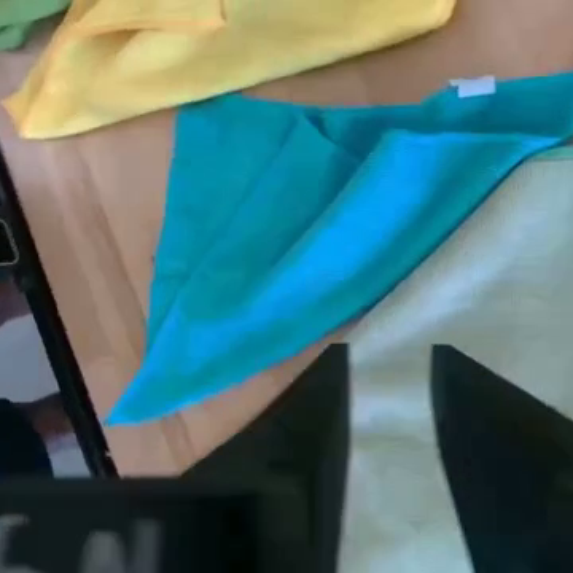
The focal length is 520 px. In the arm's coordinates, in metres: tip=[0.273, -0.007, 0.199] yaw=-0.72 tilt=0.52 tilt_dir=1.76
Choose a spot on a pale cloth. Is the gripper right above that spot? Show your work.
Pale cloth: pixel (553, 319)
Spot straight below the gripper: (513, 302)
Error right in the image: about 0.021 m
Error up in the image: about -0.009 m
Image right, in the arm's axes = (cos(yaw), sin(yaw)) = (cos(-0.72), sin(-0.72)) = (0.752, -0.659)
Image up, in the arm's axes = (-sin(yaw), cos(yaw)) = (0.659, 0.752)
Move = error right * image right + error up * image up = 0.021 * (0.752, -0.659) + (-0.009) * (0.659, 0.752) = (0.010, -0.021) m
New position = tip + move = (0.273, -0.007) + (0.010, -0.021) = (0.283, -0.028) m
Distance to move = sqrt(0.010^2 + (-0.021)^2) = 0.023 m
Lined up (within 0.02 m)? 0.023 >= 0.02, so no
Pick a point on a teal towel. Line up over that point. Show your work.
Teal towel: pixel (311, 239)
Spot straight below the gripper: (513, 302)
Error right in the image: about -0.114 m
Error up in the image: about 0.037 m
Image right, in the arm's axes = (cos(yaw), sin(yaw)) = (cos(-0.72), sin(-0.72)) = (0.752, -0.659)
Image up, in the arm's axes = (-sin(yaw), cos(yaw)) = (0.659, 0.752)
Move = error right * image right + error up * image up = -0.114 * (0.752, -0.659) + 0.037 * (0.659, 0.752) = (-0.061, 0.103) m
New position = tip + move = (0.273, -0.007) + (-0.061, 0.103) = (0.212, 0.096) m
Distance to move = sqrt((-0.061)^2 + 0.103^2) = 0.120 m
Lined up to begin with (within 0.02 m)? 0.120 >= 0.02, so no
